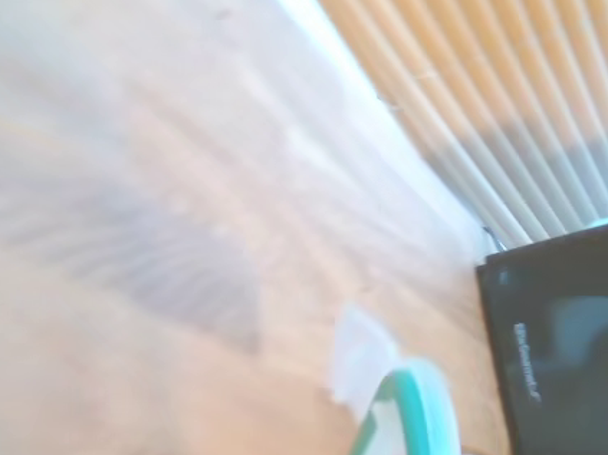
The camera's distance to the spot at pixel <326, 50> is greater than its distance to the spot at pixel <143, 125> by 25.8 centimetres.
Seen from the camera, the spot at pixel <452, 273> lies at a depth of 74.3 centimetres.
Between the spot at pixel <326, 50> and the spot at pixel <143, 125>, the distance is 28.3 centimetres.
The picture puts the spot at pixel <475, 0> at a depth of 69.3 centimetres.
The camera sees the spot at pixel <293, 55> at a depth of 54.9 centimetres.
